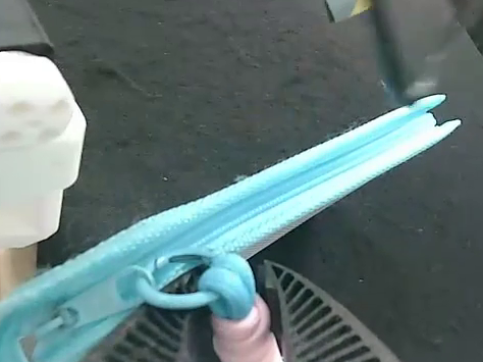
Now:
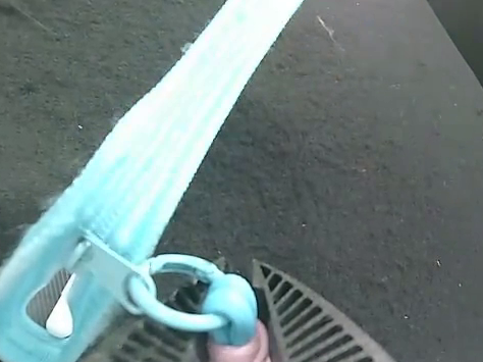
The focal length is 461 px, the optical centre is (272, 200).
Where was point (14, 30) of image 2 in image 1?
[115, 90]
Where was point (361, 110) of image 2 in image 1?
[419, 170]
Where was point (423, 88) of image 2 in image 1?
[482, 150]
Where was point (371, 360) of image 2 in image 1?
on the gripper
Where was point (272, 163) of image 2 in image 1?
[333, 219]
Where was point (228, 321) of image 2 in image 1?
moved
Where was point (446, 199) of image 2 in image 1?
out of view
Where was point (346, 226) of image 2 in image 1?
[402, 285]
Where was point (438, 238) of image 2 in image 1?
out of view
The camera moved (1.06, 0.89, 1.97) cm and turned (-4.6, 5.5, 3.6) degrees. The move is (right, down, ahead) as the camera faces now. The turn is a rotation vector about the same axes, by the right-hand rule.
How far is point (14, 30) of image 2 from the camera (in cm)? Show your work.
Match in image 1: (115, 90)
Lens distortion: small
Without the rotation = (115, 90) rotated by (4.6, -5.5, -3.6) degrees = (51, 57)
Disparity in x = 51 - 14 = 37 px
Pixels from centre = 51 - 272 = -221 px
Depth = (focal length * move right - pixels from centre * move ahead) / disparity = (461 * 1.06 - (-221) * 1.97) / 37 = (488.66 - (-435.37)) / 37 = 924.03 / 37 = 25.0 cm
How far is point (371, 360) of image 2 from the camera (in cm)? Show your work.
Match in image 1: it moves with the camera, so can't triangulate
Depth by eye ~ 9.1 cm
